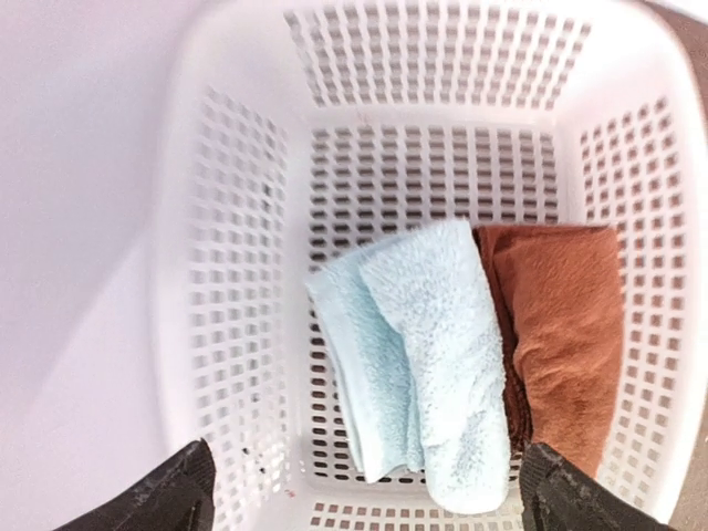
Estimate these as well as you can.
The estimated depth of the spot at pixel [167, 285] from the camera is 5.9 inches.
The direct distance between the spot at pixel [524, 503] and the spot at pixel [576, 145] works out to 8.6 inches.
From the viewpoint of this photo, the spot at pixel [576, 145] is 8.3 inches away.
The distance separating the spot at pixel [315, 241] and the spot at pixel [605, 385] is roughly 7.9 inches.
The spot at pixel [388, 186] is at a depth of 9.6 inches.
